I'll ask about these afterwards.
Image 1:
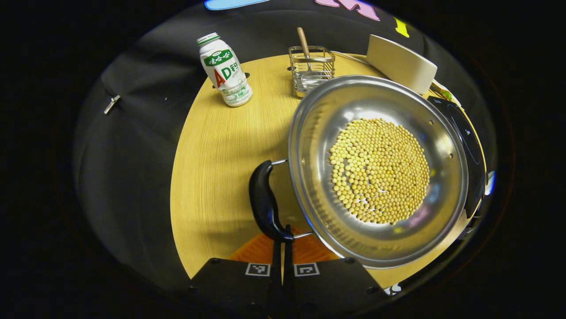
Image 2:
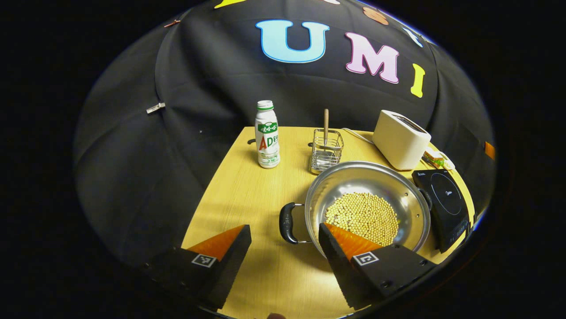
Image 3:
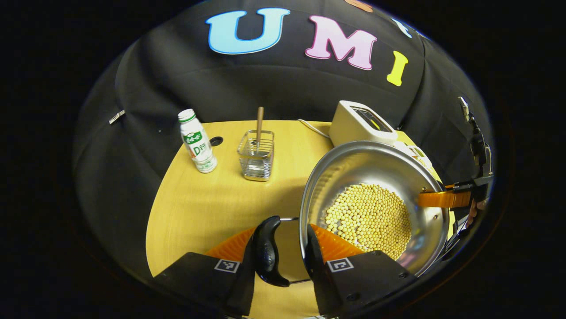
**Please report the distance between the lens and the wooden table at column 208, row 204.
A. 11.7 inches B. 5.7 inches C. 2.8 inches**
A.

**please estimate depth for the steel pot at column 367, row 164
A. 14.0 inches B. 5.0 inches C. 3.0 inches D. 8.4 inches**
D.

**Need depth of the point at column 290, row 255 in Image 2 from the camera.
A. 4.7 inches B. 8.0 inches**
B.

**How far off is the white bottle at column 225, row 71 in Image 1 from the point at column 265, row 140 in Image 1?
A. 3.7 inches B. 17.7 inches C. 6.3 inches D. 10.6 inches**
C.

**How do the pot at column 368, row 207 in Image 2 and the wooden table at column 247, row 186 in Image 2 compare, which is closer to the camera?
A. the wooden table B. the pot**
B.

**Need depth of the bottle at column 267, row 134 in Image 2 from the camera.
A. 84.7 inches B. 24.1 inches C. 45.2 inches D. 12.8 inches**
D.

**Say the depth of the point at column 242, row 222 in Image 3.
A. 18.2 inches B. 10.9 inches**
B.

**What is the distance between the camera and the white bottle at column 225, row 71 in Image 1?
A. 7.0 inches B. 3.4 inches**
A.

